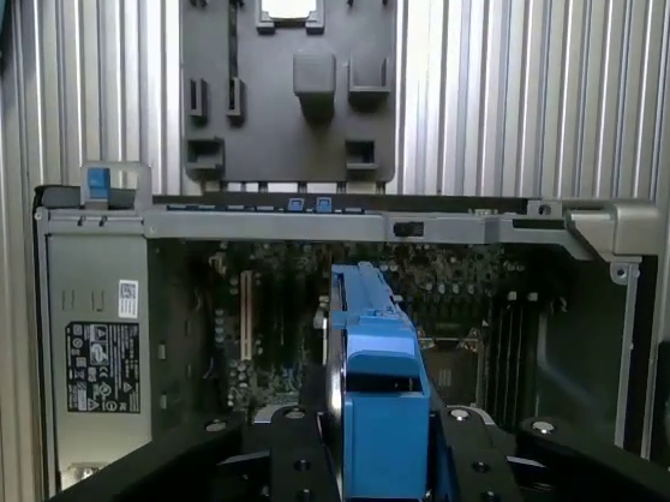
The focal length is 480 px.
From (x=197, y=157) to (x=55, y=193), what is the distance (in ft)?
0.509

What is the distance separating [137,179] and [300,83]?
138 millimetres

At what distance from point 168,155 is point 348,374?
40.8 centimetres

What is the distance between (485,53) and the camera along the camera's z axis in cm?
46.6

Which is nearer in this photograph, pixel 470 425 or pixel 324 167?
pixel 470 425

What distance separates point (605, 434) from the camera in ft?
1.126

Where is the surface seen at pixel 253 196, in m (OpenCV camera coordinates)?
(-0.078, -0.053, 0.458)

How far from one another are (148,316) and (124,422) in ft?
0.252

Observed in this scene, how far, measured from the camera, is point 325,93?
333mm

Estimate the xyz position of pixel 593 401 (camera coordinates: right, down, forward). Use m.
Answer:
(0.200, 0.117, 0.366)

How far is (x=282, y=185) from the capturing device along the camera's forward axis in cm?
47.6

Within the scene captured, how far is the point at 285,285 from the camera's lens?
0.463 meters

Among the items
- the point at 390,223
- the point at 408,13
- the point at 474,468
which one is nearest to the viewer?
the point at 474,468

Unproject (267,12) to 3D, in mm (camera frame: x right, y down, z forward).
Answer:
(-64, -224, 442)

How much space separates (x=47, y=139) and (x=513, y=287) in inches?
19.11

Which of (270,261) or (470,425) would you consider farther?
(270,261)

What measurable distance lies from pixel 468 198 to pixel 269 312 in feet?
0.737

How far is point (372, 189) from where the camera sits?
1.565ft

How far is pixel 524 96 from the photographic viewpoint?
0.472 meters

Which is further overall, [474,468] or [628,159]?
[628,159]

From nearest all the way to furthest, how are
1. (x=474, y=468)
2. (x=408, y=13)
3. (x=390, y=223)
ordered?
(x=474, y=468) < (x=390, y=223) < (x=408, y=13)

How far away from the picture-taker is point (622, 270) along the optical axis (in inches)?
12.54

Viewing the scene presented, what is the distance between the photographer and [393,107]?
1.528 ft
